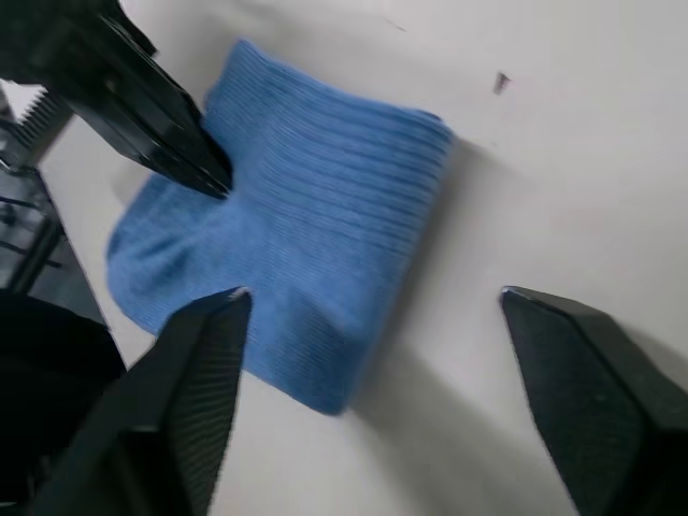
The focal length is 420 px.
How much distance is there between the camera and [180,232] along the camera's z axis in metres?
0.16

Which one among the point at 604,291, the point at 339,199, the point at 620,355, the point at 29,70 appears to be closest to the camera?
the point at 620,355

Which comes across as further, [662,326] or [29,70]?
[29,70]

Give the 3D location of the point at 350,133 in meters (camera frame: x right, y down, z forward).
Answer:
(0.002, -0.033, 0.115)

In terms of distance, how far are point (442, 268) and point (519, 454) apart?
4.7 centimetres

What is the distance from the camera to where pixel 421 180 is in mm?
109

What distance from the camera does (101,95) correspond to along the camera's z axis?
0.15m

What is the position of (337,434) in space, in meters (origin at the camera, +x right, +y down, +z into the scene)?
(-0.002, 0.050, 0.117)

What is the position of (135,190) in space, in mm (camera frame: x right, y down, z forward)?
(-103, -32, 208)

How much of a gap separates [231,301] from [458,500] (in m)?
0.07

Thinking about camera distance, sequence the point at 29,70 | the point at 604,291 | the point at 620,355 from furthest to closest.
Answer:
the point at 29,70, the point at 604,291, the point at 620,355

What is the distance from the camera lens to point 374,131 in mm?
110

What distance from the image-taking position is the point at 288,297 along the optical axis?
123 mm

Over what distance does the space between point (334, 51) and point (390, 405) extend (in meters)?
0.13

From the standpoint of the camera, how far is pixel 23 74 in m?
0.14

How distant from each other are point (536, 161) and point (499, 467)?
0.08m

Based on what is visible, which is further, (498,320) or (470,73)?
(470,73)

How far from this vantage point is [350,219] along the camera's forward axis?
4.52 inches

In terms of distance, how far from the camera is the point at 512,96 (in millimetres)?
118

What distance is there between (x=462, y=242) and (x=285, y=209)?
0.174 ft

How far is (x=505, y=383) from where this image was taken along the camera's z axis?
9.7 cm

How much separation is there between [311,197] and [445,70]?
5.9 cm
